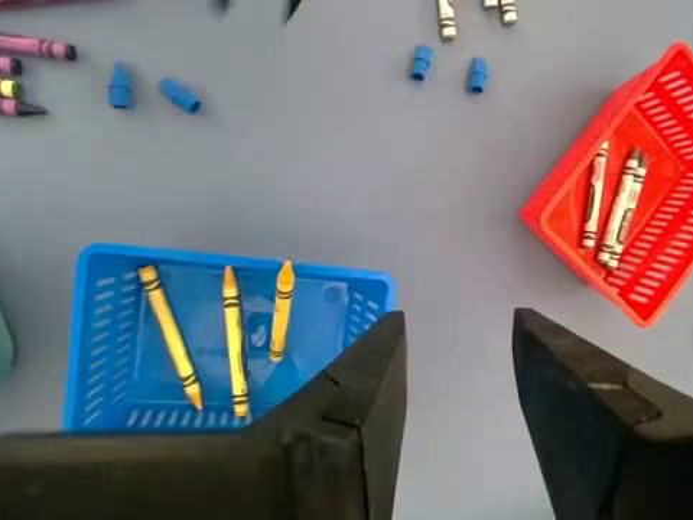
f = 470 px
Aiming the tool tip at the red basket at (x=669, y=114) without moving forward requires 17.1 cm to the right and 3.5 cm up.
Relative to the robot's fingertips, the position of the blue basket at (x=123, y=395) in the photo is lower.
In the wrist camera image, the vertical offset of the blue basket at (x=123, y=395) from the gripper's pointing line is 11.0 cm down.
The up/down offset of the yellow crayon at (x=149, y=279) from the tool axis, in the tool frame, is 4.8 cm down.
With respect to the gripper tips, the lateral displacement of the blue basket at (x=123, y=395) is 17.7 cm to the left.
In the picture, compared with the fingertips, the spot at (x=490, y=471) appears lower.
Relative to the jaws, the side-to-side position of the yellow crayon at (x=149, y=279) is 16.1 cm to the left.
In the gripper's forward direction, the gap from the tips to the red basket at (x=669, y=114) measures 25.5 cm.
